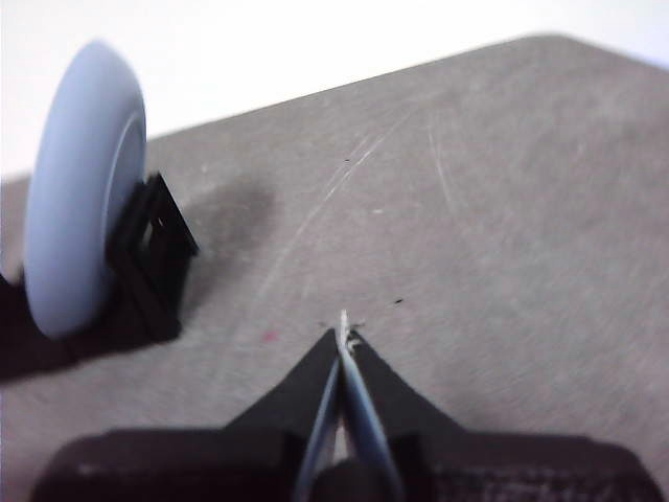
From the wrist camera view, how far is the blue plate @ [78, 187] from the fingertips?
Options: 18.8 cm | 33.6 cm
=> 18.8 cm
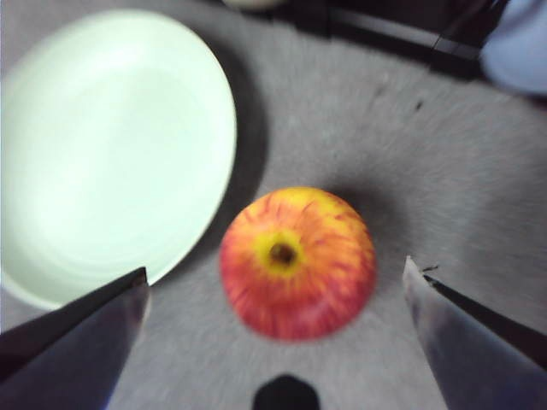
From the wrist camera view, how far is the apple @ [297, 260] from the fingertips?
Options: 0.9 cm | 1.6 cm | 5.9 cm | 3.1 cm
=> 3.1 cm
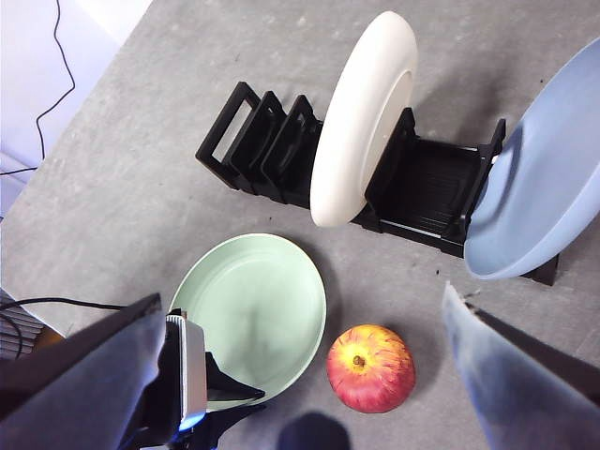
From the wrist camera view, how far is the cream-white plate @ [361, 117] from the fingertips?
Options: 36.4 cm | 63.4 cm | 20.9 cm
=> 20.9 cm
